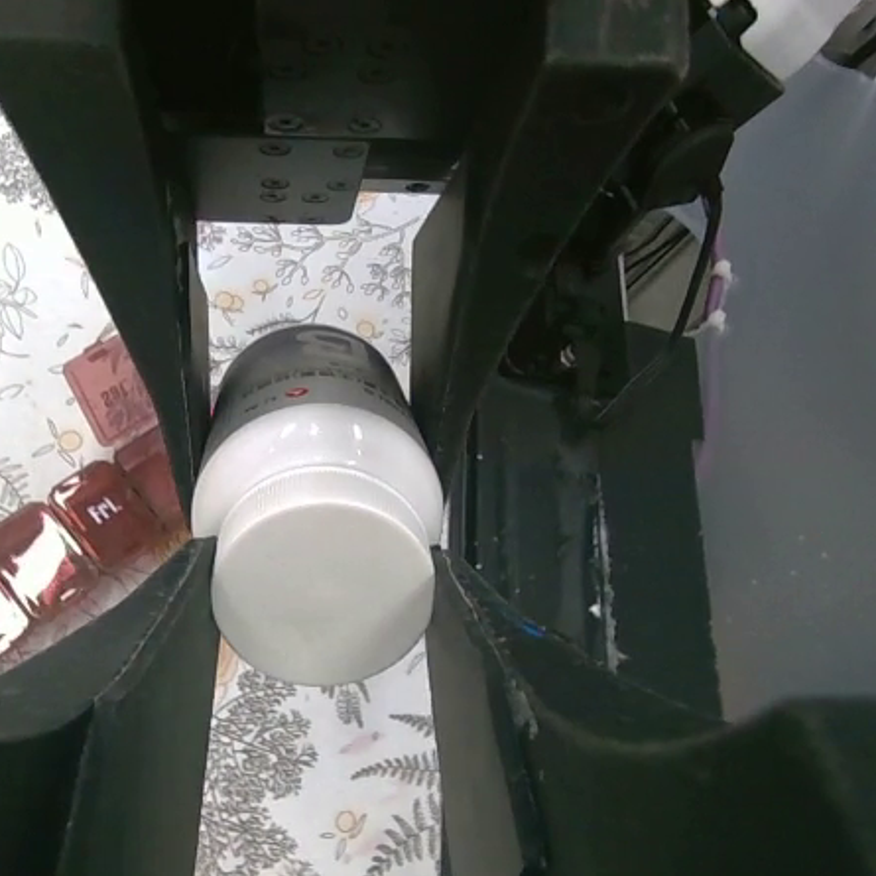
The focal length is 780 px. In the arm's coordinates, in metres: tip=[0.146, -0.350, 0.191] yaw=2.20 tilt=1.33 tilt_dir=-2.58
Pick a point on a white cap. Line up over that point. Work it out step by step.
White cap: at (323, 575)
Going straight down, the gripper lands at: (325, 563)
Offset right in the picture ≈ -0.004 m
Offset up in the picture ≈ -0.008 m
Picture right, in the arm's axes = (cos(yaw), sin(yaw)) = (cos(2.20), sin(2.20)) = (-0.589, 0.808)
Picture up, in the arm's axes = (-sin(yaw), cos(yaw)) = (-0.808, -0.589)
Move = offset right · picture right + offset up · picture up = -0.004 · (-0.589, 0.808) + (-0.008) · (-0.808, -0.589) = (0.009, 0.001) m
New position = tip + move = (0.146, -0.350) + (0.009, 0.001) = (0.155, -0.349) m
Length of the move = √(0.009² + 0.001²) = 0.009 m
Already lined up (within 0.02 m)? 0.009 < 0.02, so yes
